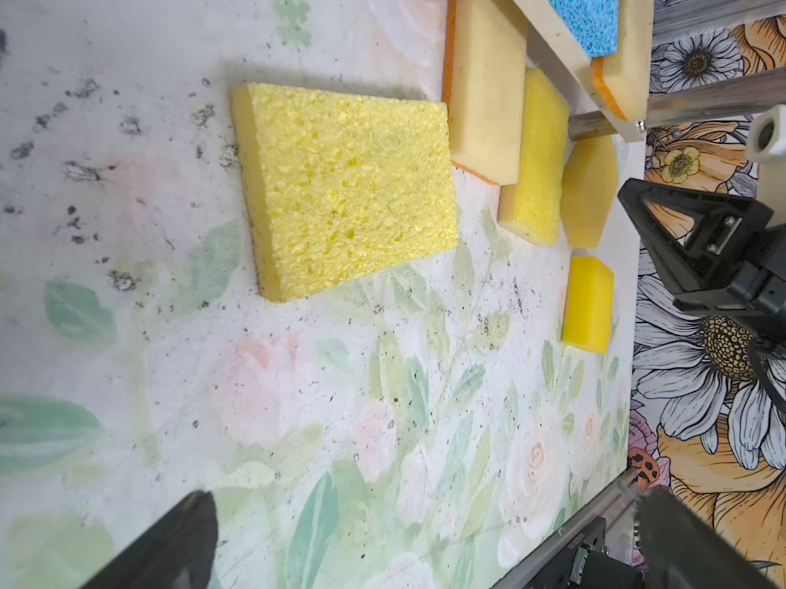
**Suppose we store range-from-camera for the pale yellow sponge located at [344, 160] and the small yellow block located at [589, 289]. Which gets the minimum of the two ranges, the small yellow block located at [589, 289] or the pale yellow sponge located at [344, 160]?**
the pale yellow sponge

**With a barrier placed midway between the pale yellow sponge located at [344, 160] and the bright yellow sponge located at [529, 208], which side of it in the image, right or left, would the arm reach to grab the bright yellow sponge located at [529, 208]?**
right

**If a person has spotted the small yellow block located at [589, 289], is looking rightward in the picture the right advice for finding the pale yellow sponge located at [344, 160]?**
no

